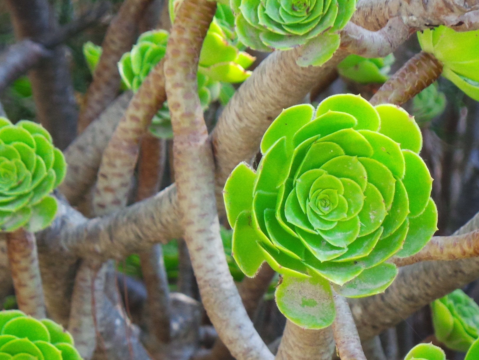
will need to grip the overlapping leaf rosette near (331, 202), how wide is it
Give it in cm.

18.0

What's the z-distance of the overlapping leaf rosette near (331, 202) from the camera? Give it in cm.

95.9

